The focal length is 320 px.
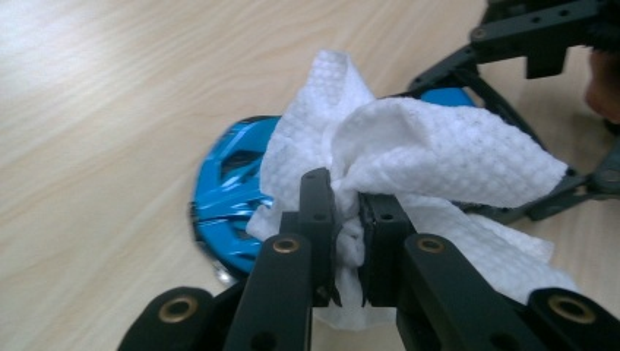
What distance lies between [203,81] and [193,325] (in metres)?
0.154

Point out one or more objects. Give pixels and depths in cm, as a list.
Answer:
- white wipe (408, 146): 8.3 cm

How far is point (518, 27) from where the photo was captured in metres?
0.148

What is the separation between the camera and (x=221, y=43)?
0.650 ft

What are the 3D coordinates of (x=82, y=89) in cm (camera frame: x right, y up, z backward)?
(-11.8, 4.5, -16.4)

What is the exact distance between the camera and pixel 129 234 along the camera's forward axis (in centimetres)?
12.7

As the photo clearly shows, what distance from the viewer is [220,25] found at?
0.681 feet

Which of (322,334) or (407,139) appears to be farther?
(322,334)

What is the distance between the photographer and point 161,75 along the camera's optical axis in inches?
6.95

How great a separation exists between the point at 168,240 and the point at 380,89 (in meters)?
0.144

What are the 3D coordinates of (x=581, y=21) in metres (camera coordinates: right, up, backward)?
(0.118, 0.067, -0.137)

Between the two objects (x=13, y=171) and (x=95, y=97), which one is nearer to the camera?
(x=13, y=171)

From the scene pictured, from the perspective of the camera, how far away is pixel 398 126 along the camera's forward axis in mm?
85

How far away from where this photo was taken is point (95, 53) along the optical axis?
17.9cm

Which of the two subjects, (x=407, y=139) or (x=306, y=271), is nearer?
(x=306, y=271)

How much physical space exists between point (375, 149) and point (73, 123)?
0.147 meters

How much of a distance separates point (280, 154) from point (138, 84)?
4.61 inches

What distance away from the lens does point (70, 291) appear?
0.114 m
